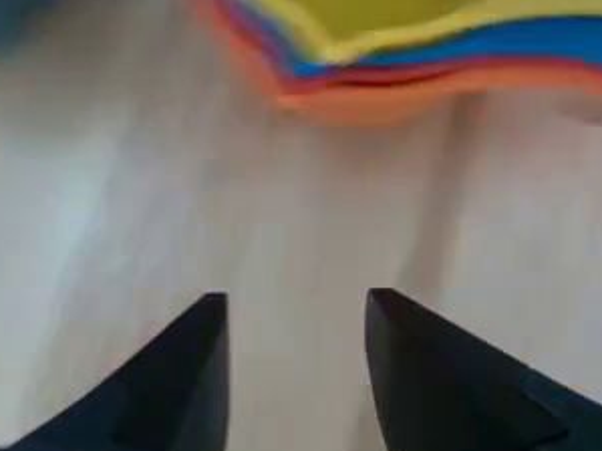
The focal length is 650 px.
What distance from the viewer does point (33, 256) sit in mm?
184

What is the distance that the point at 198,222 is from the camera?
18.7 centimetres

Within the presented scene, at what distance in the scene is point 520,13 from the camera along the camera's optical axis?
12.9 cm

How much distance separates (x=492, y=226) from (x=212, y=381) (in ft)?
0.426

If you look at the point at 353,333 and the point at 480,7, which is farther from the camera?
the point at 353,333

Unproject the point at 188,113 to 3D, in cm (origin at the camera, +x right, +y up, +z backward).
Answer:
(-3.4, 3.3, -19.0)

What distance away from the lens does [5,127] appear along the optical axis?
7.37 inches

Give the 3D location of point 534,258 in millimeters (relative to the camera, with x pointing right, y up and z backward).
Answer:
(65, -9, -191)

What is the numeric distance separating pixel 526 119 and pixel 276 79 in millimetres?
88

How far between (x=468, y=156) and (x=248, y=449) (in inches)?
4.09

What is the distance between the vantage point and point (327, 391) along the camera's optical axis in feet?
0.605

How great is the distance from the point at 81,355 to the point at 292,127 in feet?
0.294

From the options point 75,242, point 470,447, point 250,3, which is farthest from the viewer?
point 75,242

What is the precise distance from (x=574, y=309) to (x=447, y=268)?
0.119 feet

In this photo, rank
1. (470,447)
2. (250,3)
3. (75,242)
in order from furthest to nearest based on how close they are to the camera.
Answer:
(75,242) → (250,3) → (470,447)

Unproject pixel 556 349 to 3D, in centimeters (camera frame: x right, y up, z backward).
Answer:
(7.0, -3.4, -18.8)

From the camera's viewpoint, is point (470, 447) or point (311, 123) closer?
point (470, 447)

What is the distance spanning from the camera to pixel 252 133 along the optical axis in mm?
190

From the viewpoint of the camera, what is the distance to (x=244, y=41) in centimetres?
14.2

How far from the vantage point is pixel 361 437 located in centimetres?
18.4

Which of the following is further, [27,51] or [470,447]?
[27,51]

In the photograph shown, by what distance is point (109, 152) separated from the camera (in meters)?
0.188

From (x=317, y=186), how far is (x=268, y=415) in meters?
0.066
